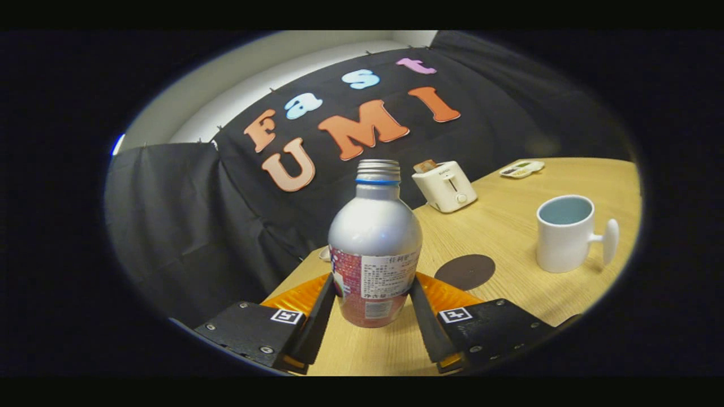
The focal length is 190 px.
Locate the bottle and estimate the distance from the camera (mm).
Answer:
[375,249], 98 mm

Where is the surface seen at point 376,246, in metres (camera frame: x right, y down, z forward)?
(0.006, 0.022, 0.098)

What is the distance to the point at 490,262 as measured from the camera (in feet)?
0.792

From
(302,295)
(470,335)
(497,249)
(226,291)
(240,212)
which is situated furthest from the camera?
(240,212)

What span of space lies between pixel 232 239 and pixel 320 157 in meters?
0.716

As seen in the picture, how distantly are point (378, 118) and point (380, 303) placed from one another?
2.718 ft

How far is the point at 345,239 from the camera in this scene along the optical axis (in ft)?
0.339

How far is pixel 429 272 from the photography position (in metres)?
0.318

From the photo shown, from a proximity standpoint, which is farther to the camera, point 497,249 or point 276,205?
point 276,205

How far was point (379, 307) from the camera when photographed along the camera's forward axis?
0.375 ft

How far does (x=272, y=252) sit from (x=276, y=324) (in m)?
1.067

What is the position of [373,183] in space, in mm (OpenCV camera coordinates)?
(4, -18, 105)

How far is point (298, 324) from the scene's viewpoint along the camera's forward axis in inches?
2.64

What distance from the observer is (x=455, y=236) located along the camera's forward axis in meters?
0.383

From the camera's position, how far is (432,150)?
72.9cm

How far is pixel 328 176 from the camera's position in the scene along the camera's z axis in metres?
0.867

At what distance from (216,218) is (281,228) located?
0.421 meters

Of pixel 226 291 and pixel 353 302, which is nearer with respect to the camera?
pixel 353 302
